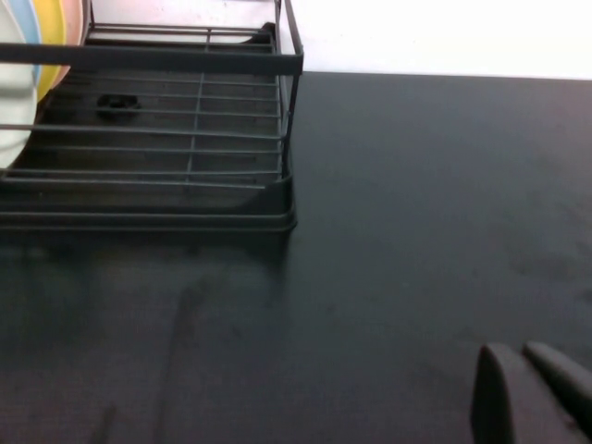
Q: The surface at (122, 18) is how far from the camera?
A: That's 615 mm.
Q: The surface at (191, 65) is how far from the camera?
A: That's 330 mm.
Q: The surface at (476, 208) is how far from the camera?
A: That's 468 mm.
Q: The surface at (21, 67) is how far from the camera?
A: That's 391 mm.
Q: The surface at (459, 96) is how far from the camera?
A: That's 614 mm.
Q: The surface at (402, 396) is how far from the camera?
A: That's 328 mm.
